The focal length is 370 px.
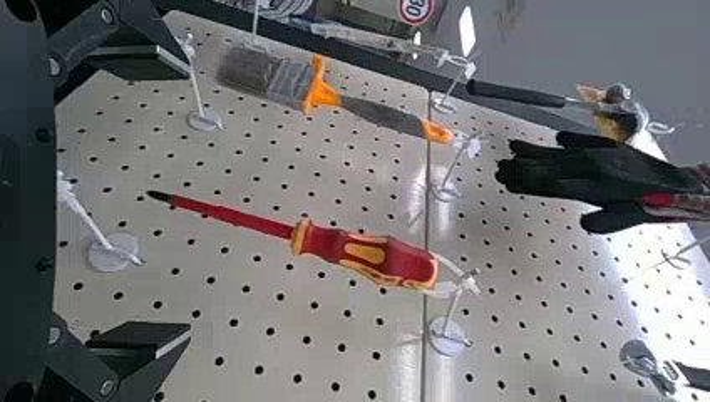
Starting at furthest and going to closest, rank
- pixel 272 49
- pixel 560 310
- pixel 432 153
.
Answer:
pixel 272 49 → pixel 432 153 → pixel 560 310

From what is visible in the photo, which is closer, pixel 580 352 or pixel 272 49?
pixel 580 352

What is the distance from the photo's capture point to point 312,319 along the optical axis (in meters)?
0.302

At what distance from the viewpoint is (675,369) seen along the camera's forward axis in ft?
0.999

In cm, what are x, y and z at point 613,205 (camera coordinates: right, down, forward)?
(24.9, 0.6, 35.5)

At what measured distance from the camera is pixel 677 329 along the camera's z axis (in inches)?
15.64

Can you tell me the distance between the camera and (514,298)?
1.202 feet

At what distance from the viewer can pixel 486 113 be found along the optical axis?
22.75 inches

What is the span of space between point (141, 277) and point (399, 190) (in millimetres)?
267

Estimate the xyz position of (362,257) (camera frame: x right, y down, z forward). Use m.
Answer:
(0.001, 0.038, 0.240)

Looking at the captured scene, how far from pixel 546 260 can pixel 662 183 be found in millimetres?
133

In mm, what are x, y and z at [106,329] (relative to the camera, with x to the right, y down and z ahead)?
(-182, 93, 258)

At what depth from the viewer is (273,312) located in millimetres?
297

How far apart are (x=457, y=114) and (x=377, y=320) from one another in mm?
358

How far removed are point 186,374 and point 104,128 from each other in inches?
10.48

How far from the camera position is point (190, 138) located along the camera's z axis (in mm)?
389

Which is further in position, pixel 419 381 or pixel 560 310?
pixel 560 310

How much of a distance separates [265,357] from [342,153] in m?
0.243

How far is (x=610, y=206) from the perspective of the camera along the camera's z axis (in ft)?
1.164

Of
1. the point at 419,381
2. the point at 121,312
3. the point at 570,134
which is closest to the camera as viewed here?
the point at 121,312

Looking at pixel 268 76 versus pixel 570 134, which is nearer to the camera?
pixel 268 76

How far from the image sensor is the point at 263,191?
36.9cm

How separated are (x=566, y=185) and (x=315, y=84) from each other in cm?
26.1
